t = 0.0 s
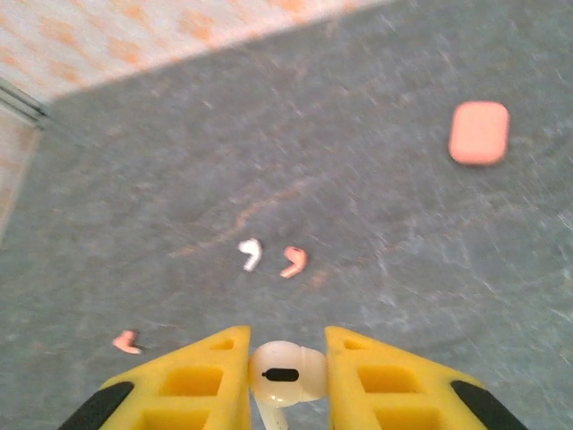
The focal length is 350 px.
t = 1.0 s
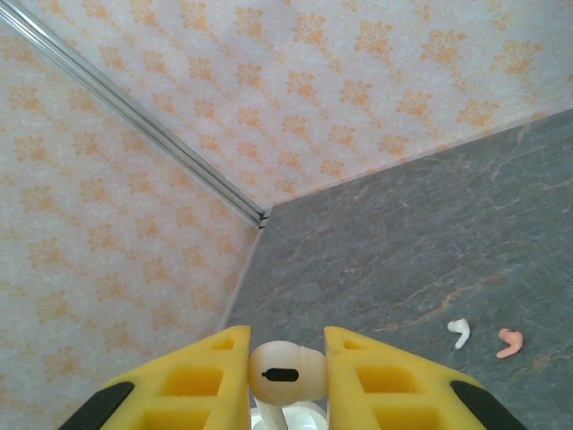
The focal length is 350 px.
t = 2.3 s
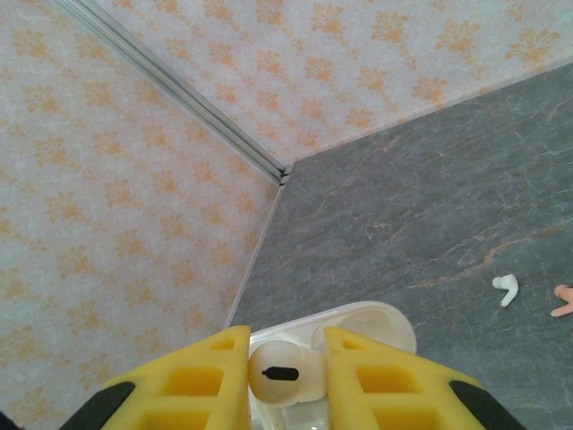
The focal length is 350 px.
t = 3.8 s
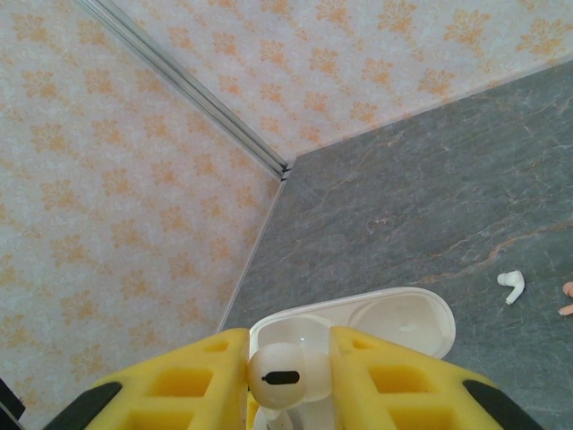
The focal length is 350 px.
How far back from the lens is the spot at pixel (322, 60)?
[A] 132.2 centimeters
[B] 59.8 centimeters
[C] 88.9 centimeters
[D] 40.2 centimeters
B
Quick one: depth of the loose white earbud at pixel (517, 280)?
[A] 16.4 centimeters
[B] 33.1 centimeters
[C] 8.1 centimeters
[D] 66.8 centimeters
B
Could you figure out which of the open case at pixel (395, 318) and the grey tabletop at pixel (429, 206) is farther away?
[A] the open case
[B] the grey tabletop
B
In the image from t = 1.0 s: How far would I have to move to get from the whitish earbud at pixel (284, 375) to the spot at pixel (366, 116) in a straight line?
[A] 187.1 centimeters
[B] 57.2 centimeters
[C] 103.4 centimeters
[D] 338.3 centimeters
B
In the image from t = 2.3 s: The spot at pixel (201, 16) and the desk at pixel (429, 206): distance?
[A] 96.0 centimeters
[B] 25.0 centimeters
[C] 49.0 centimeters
C
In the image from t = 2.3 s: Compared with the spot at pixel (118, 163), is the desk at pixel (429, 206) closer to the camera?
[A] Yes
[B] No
A
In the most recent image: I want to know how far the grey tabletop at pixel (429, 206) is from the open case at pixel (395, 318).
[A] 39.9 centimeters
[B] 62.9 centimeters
A
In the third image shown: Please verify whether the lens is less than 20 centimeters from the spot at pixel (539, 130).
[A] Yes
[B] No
B
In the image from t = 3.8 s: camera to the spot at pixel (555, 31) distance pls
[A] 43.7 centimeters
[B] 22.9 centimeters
A
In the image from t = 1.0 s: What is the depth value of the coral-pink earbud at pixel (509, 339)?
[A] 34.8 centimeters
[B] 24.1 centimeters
A
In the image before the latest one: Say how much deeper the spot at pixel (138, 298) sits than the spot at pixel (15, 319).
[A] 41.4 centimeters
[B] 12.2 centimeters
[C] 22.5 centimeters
B
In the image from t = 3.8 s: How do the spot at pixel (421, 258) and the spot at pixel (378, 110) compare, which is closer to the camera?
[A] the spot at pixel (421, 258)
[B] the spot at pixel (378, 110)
A
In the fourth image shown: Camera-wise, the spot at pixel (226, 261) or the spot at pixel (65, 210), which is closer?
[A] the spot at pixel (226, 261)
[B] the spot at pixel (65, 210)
B
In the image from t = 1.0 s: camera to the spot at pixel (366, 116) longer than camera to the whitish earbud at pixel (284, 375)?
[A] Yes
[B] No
A
